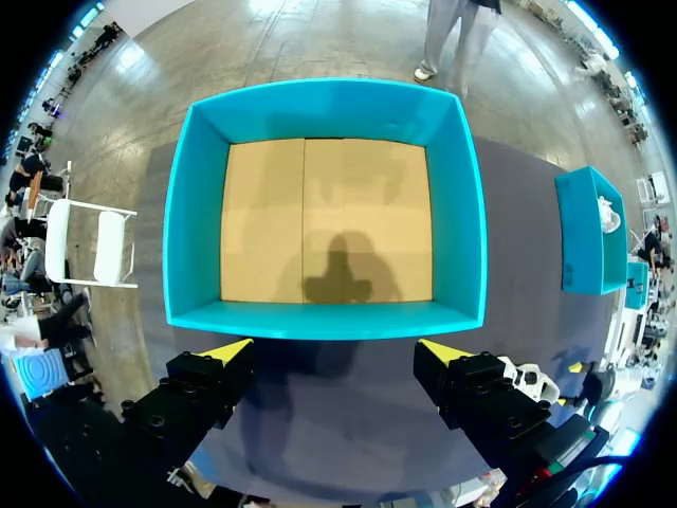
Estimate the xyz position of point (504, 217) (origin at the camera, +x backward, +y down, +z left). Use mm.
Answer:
(-349, -83, -333)

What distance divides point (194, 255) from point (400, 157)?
359 millimetres

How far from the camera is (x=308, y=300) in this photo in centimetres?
34.2

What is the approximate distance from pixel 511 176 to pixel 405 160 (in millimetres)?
261

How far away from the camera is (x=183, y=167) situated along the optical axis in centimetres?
22.3

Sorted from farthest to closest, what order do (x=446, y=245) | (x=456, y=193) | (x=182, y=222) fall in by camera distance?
1. (x=446, y=245)
2. (x=456, y=193)
3. (x=182, y=222)

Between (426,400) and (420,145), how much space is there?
0.478 metres

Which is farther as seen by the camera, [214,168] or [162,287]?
[162,287]

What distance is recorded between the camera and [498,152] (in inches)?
13.83

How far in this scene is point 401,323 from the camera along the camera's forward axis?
229 mm

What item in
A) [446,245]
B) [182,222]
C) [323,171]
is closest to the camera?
[182,222]

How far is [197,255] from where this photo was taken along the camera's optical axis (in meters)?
0.275

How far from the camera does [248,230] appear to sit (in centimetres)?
34.2

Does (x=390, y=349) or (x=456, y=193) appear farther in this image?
(x=390, y=349)

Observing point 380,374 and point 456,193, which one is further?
point 380,374

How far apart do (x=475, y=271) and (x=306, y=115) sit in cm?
31.0

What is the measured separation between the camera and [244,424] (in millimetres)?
346

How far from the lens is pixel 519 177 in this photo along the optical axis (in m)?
0.351

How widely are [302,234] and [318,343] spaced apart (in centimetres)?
17.7

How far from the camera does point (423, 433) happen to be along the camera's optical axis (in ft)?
1.136

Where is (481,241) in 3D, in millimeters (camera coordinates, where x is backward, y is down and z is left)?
(-209, -19, -160)

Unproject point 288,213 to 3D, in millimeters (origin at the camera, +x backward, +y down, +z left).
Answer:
(-343, -72, 77)

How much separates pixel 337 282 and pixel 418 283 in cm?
12.9
